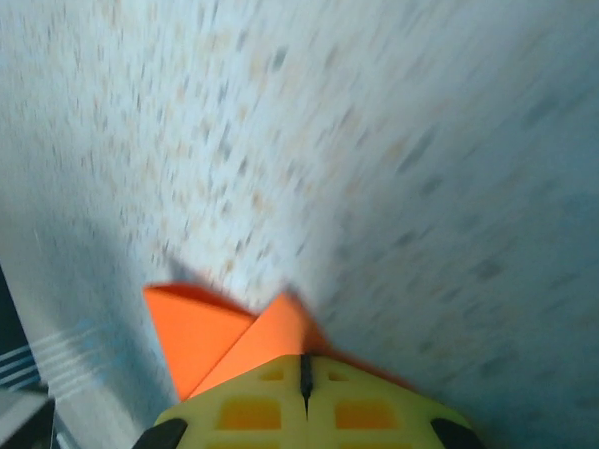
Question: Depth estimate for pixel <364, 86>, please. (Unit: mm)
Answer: Depth: 64mm.

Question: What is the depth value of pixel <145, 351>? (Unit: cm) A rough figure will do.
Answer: About 19cm from the camera.

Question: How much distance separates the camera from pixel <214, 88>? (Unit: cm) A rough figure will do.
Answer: Roughly 9cm.

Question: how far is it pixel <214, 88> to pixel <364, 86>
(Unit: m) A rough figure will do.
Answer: About 0.04m, straight-line.

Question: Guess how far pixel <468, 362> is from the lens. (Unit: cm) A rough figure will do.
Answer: Maybe 6cm.

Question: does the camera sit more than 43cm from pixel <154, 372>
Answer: no

